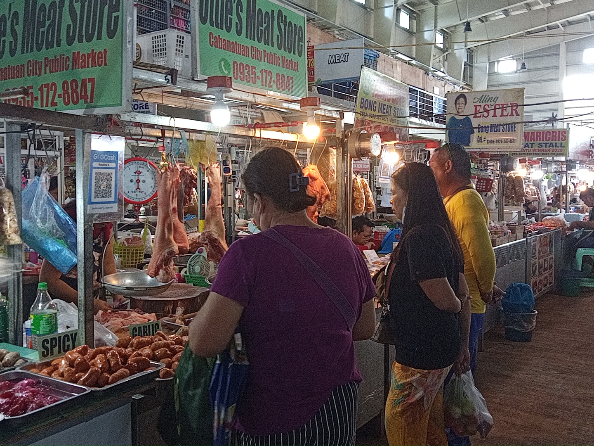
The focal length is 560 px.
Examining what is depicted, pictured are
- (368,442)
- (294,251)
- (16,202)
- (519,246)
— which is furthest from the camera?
(519,246)

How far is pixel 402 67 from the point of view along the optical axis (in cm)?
1688

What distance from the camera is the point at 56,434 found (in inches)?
87.5

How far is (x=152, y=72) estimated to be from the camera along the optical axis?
10.3ft

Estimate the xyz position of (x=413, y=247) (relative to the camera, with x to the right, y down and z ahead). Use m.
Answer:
(0.59, 0.12, 2.87)

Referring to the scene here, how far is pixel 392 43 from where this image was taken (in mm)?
15130

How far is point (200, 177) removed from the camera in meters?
8.25

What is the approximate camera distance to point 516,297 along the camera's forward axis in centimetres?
755

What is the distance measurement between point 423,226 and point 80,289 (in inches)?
70.5

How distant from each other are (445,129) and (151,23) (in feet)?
14.7

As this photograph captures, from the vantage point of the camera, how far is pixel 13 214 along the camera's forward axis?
2.87 meters

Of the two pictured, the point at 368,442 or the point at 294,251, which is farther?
the point at 368,442

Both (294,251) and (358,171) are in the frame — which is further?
(358,171)

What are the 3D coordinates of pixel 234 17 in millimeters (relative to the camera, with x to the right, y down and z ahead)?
(-412, -1344, 3618)

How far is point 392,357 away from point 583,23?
21.7m

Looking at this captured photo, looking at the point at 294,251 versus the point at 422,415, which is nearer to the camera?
the point at 294,251

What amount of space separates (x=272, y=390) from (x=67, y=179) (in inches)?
303

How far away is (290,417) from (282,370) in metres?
0.18

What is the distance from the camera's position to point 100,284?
16.1 ft

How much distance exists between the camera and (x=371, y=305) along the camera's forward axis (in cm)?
225

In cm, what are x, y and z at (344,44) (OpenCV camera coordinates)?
(67, -255, 804)

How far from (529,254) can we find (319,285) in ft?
26.9

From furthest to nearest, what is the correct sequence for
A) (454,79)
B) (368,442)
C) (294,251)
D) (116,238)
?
(454,79), (116,238), (368,442), (294,251)
